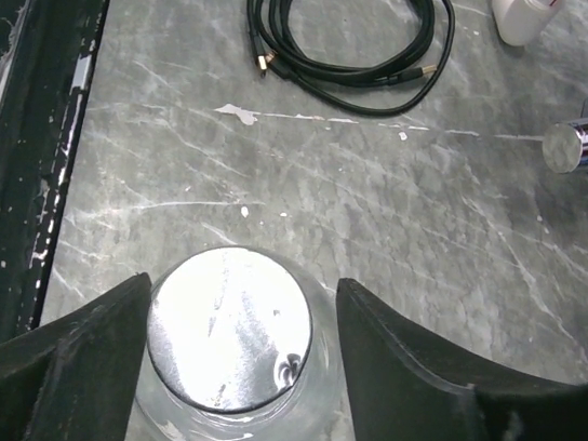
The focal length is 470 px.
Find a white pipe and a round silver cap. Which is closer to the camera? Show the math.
White pipe: at (525, 0), depth ~ 36.3 cm
Round silver cap: at (229, 315), depth ~ 9.4 cm
Comparison: 9.4 < 36.3
Answer: round silver cap
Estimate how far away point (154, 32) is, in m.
0.397
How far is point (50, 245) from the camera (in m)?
0.339
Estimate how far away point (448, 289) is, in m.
0.340
